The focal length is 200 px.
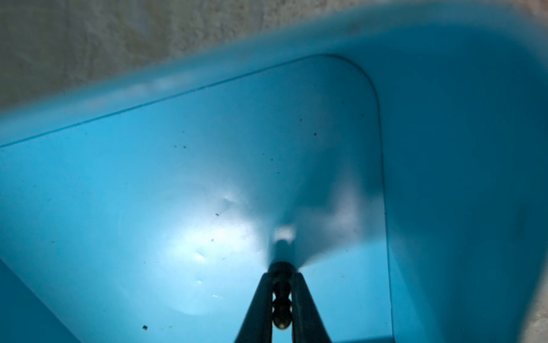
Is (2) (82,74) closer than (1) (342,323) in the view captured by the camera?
Yes

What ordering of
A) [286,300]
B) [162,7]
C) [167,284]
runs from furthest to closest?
[167,284]
[286,300]
[162,7]

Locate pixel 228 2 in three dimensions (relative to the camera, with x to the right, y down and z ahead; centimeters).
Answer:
(-1.4, -5.1, 6.5)

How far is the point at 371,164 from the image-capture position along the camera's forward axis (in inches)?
3.20

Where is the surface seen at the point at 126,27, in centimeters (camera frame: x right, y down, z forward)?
(-4.9, -4.5, 6.9)

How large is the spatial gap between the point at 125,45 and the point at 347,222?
0.348 ft

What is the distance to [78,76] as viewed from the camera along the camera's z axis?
0.075 m

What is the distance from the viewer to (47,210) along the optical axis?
3.70 inches

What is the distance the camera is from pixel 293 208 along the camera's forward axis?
0.296 feet

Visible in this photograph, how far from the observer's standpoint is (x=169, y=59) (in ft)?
0.236

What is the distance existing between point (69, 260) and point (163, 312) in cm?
5.2

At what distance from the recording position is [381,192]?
8.6 centimetres

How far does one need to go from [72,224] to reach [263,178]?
3.54 inches

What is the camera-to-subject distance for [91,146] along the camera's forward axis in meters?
0.082

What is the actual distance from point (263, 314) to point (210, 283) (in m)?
0.050

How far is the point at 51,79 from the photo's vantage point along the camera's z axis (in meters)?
0.076

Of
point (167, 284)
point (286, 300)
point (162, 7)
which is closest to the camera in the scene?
point (162, 7)

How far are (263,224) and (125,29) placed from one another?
8.4 cm

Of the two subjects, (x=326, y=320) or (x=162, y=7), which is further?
(x=326, y=320)

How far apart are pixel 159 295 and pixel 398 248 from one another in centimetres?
12.2

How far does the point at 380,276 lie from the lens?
0.103m

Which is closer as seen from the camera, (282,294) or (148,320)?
(282,294)

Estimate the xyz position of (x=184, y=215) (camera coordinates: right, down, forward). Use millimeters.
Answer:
(-40, 18, 93)
